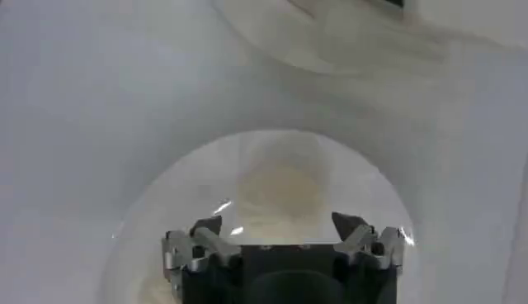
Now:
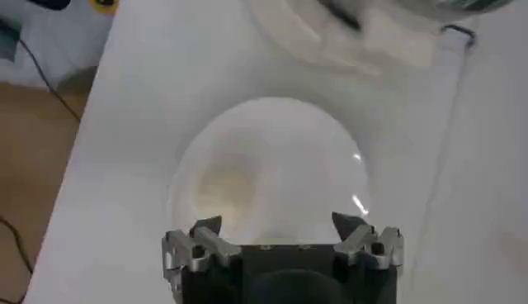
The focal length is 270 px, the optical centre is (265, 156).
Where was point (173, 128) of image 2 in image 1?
[104, 192]
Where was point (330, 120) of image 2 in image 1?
[350, 155]
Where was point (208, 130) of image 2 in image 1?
[152, 193]
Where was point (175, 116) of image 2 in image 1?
[105, 172]
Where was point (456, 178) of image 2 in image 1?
out of view
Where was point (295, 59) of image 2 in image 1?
[289, 66]
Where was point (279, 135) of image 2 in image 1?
[271, 186]
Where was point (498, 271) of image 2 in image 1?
out of view
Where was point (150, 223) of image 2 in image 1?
out of view
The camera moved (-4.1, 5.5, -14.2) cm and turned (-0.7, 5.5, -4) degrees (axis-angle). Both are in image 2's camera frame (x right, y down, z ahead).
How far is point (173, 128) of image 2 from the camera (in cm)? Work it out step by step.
Match in image 1: (104, 192)
Lens distortion: small
Without the rotation = (104, 192) rotated by (0.7, -5.5, 4) degrees = (65, 178)
Shift in x = 65 − 173 = -108 px
Pixels from centre = 65 − 265 = -200 px
Depth = (focal length × move right − pixels from centre × move ahead) ÷ shift = (270 × (-4.1) − (-200) × (-14.2)) ÷ (-108) = (-1107 − 2840) ÷ (-108) = -3947 ÷ (-108) = 36.5 cm
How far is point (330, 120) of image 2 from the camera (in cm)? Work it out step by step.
Match in image 1: (350, 155)
Lens distortion: small
Without the rotation = (350, 155) rotated by (0.7, -5.5, 4) degrees = (322, 157)
Shift in y = 157 − 120 = 37 px
Pixels from centre = 157 − 156 = 1 px
Depth = (focal length × move down − pixels from centre × move ahead) ÷ shift = (270 × 5.5 − 1 × (-14.2)) ÷ 37 = (1485 − (-14.2)) ÷ 37 = 1499.2 ÷ 37 = 40.5 cm
